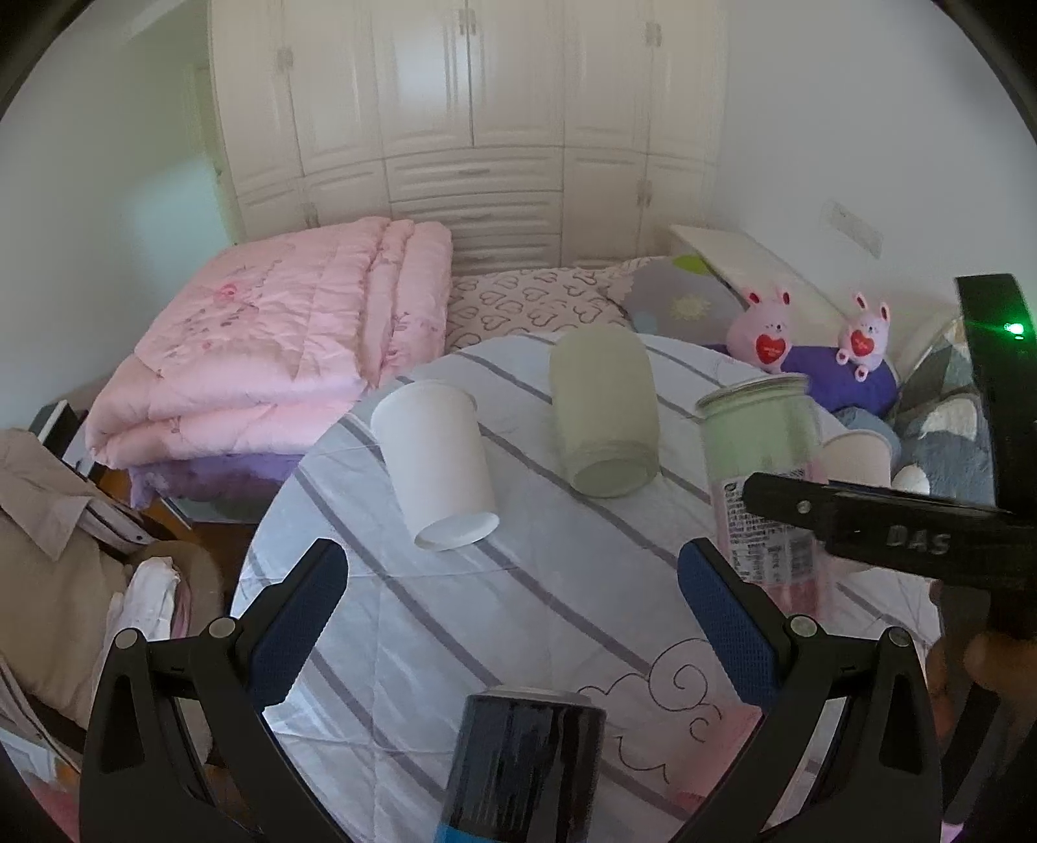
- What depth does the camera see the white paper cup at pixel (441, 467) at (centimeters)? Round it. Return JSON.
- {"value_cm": 22}
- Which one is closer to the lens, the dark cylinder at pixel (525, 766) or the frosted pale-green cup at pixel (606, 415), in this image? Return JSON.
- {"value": "dark cylinder"}
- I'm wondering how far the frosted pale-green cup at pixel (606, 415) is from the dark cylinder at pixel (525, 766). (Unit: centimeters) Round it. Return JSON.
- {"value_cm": 19}
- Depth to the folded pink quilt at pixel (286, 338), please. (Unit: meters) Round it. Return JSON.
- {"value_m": 0.72}
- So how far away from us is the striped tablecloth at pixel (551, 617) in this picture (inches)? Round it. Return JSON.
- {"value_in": 8}
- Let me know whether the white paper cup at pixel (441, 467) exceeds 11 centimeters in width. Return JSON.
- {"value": false}
